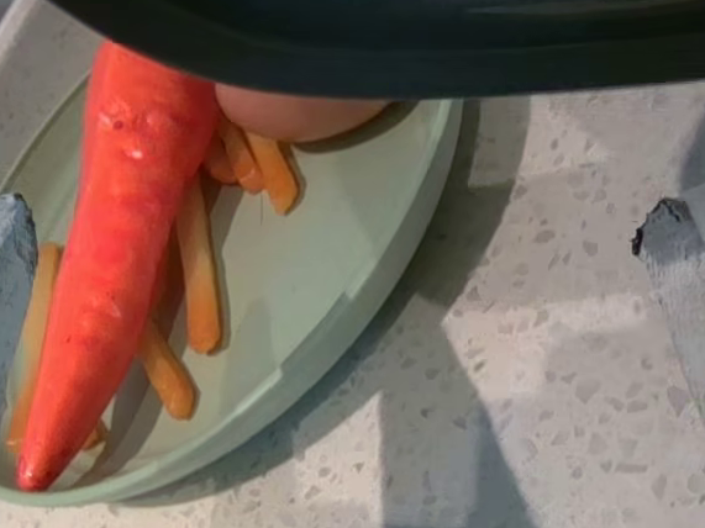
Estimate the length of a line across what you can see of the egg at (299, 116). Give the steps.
Physical span ≈ 4.0 cm
Endpoints: (223, 109), (362, 123)
Span in the image = sqrt((362 - 223)^2 + (123 - 109)^2) = 140 px
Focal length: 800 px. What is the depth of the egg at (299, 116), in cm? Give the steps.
Depth = focal length * physical span / span in the image = 800 * 4.0 / 140 = 22.9 cm
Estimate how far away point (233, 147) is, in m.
0.25
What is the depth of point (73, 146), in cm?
33.0
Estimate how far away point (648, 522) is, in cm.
13.3
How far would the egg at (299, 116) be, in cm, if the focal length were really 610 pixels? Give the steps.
Depth = focal length * physical span / span in the image = 610 * 4.0 / 140 = 17.4 cm
